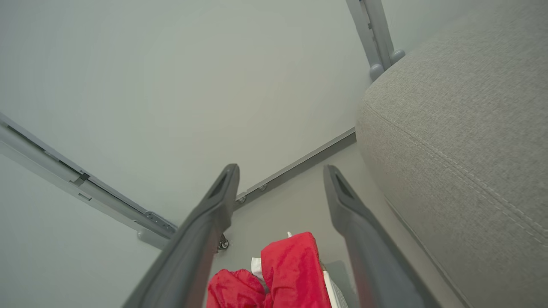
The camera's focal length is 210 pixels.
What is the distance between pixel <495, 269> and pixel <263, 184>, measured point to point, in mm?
Straight-line distance, pixel <495, 269> to pixel <263, 184>: 747 mm.
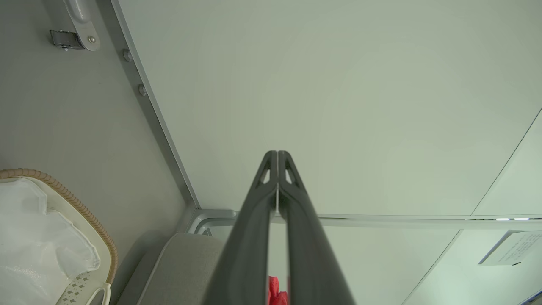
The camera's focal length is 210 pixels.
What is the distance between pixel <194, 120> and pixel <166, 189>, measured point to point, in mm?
Straight-line distance, pixel <194, 120> to pixel <166, 189>: 344 mm.
